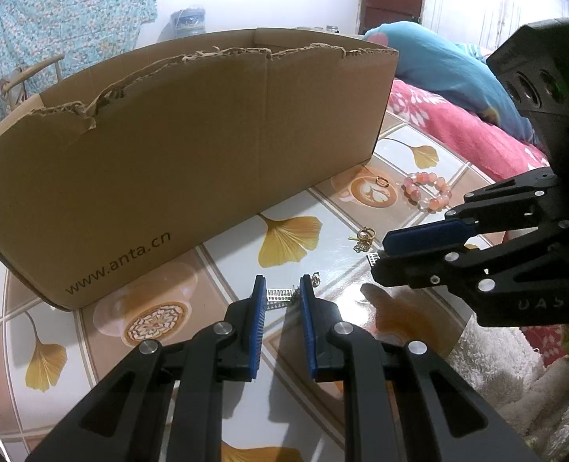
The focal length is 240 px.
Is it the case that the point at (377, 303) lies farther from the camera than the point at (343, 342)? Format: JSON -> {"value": true}
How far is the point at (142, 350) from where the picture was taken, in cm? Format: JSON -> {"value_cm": 6.2}
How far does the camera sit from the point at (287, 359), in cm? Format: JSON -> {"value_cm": 10.7}
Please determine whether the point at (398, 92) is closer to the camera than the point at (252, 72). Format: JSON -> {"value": false}
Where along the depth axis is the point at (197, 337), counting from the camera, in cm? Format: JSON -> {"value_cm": 7.5}
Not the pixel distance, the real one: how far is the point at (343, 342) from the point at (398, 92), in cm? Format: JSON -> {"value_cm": 42.8}
